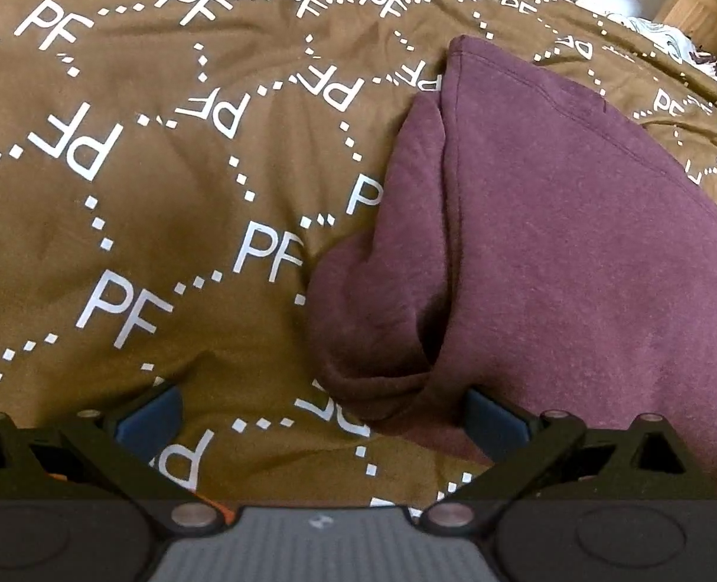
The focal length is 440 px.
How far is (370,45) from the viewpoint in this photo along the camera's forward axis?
0.251 m

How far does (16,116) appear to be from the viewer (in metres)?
0.119

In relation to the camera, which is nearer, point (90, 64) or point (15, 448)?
point (15, 448)

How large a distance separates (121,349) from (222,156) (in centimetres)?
9.9

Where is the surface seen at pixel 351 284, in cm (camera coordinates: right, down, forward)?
(-0.3, -0.3, 17.3)

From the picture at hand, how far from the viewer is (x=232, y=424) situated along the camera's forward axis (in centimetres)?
15.2

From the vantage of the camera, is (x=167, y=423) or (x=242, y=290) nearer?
(x=167, y=423)

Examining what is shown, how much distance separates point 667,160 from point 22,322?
0.411 meters

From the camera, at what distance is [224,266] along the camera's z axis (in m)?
0.184

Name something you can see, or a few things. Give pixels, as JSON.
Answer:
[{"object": "maroon garment", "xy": [554, 238]}]

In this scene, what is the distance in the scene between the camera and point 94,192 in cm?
14.3

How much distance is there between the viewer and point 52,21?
13.8cm

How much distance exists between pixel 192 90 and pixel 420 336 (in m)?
0.156

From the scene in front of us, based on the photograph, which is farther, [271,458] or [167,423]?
[271,458]

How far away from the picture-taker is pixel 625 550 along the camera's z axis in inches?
1.82

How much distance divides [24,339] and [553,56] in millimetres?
361

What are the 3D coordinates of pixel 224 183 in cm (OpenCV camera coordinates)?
(-6.1, -4.9, 19.0)

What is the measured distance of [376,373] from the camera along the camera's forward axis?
162mm
